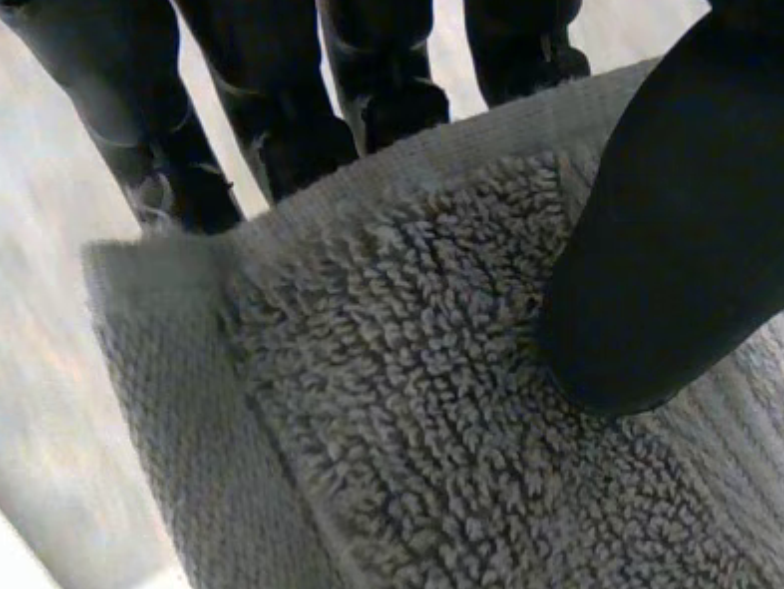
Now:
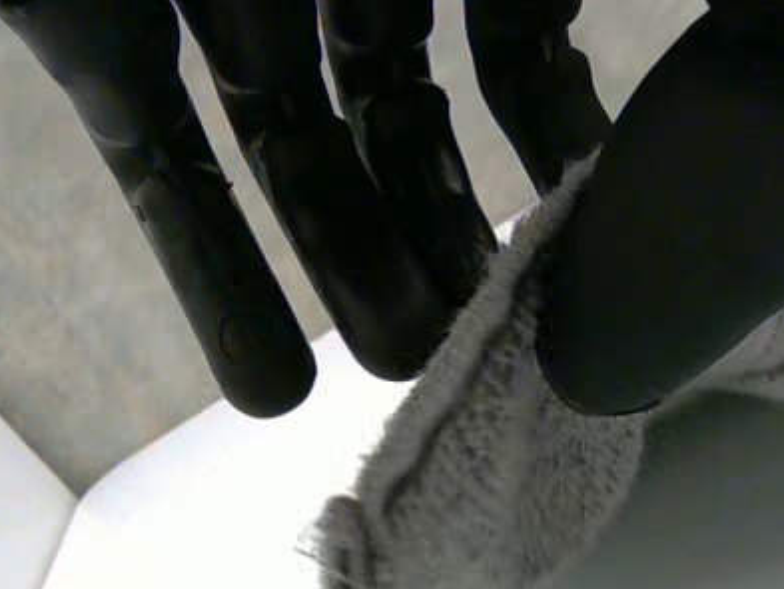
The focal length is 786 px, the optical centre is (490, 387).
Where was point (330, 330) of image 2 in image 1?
hidden
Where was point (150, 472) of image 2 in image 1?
out of view
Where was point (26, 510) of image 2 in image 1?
out of view
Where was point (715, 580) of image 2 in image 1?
out of view
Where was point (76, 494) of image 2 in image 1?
out of view
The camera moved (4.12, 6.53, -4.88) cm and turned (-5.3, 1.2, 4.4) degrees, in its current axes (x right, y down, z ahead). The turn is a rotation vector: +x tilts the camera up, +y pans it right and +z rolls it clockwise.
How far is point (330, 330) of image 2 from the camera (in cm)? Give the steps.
In image 1: hidden, so can't triangulate
Estimated depth ≈ 72.5 cm
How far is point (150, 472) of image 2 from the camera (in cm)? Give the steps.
In image 1: out of view, so can't triangulate
Estimated depth ≈ 65.4 cm
